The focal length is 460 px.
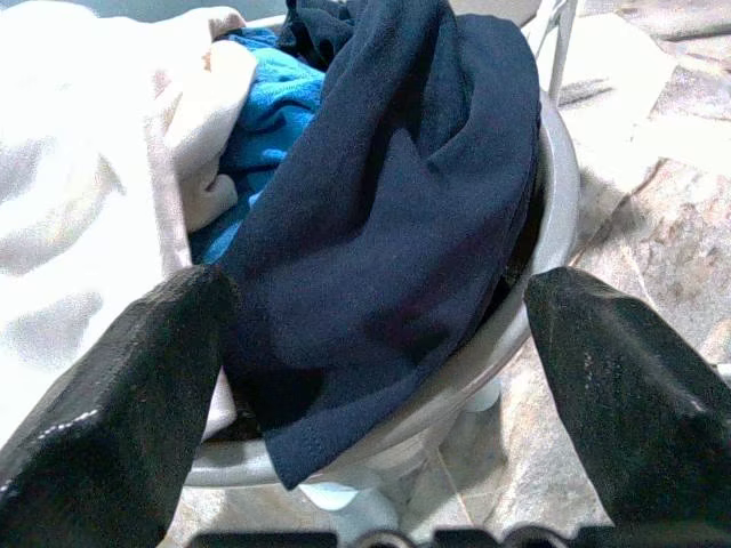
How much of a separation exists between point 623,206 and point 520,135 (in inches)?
32.43

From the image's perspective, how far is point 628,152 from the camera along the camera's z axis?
938 mm

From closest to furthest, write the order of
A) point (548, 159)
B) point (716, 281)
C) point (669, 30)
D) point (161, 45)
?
point (161, 45)
point (548, 159)
point (716, 281)
point (669, 30)

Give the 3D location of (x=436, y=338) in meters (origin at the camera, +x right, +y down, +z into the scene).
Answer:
(0.023, 0.023, 0.150)

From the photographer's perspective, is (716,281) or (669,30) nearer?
(716,281)

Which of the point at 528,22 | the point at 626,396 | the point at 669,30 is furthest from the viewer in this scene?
the point at 669,30

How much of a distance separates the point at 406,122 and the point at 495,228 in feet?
0.17

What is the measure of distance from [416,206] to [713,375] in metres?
0.10

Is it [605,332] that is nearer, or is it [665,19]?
[605,332]

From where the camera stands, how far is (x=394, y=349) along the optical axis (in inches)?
5.80

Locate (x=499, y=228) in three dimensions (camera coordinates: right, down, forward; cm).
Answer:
(4.5, -1.4, 15.7)

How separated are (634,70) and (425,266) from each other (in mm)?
1185

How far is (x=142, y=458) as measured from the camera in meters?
0.07

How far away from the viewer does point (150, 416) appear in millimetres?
67

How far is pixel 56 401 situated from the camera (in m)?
0.06

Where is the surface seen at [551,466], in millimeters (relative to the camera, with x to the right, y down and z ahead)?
(261, 282, 653)

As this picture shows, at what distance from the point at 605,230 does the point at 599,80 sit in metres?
0.43

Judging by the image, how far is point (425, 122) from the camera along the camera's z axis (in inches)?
6.82

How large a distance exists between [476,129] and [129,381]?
0.15 meters

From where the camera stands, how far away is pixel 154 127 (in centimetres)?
14.3

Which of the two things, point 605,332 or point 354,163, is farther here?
point 354,163

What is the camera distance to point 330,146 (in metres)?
0.15

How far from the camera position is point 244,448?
0.16m
